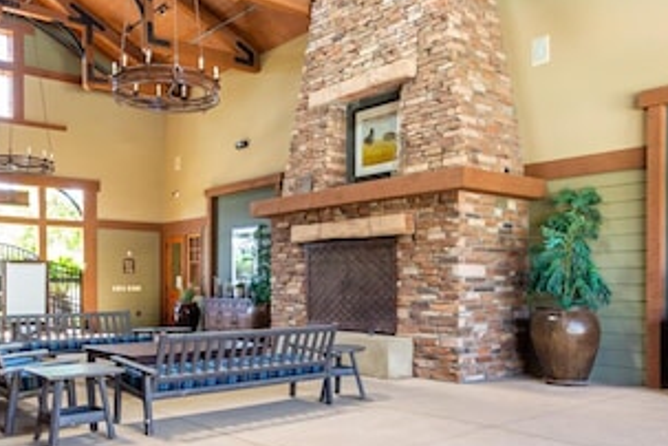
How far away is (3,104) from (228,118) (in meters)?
4.86

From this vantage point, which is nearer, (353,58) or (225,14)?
(353,58)

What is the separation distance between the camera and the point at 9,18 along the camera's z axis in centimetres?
1388

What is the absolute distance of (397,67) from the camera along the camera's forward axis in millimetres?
8462

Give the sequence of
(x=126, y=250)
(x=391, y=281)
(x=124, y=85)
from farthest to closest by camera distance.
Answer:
(x=126, y=250)
(x=391, y=281)
(x=124, y=85)

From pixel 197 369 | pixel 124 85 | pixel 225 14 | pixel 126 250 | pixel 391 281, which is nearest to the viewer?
pixel 197 369

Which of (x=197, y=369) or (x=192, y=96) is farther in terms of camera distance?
(x=192, y=96)

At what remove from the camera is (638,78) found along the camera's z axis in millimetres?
7366

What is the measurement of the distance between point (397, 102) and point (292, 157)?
6.62 ft

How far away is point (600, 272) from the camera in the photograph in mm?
7503

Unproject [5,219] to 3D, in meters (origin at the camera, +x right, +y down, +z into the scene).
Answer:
(-7.11, -0.04, 13.70)

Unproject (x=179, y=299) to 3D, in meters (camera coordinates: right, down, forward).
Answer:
(-3.52, 1.76, 14.40)

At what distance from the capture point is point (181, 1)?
41.7ft

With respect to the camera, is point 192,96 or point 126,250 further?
point 126,250

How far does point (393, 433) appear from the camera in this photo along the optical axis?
4.68 m

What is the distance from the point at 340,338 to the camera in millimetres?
8201

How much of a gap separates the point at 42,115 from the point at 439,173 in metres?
10.4

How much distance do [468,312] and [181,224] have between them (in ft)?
30.3

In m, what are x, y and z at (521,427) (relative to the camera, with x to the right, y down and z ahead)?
(1.44, 1.59, 4.92)

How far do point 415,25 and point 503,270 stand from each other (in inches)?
127

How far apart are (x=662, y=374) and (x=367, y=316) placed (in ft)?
11.3

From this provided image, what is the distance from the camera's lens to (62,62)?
14684 mm

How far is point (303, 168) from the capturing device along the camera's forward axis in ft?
32.5
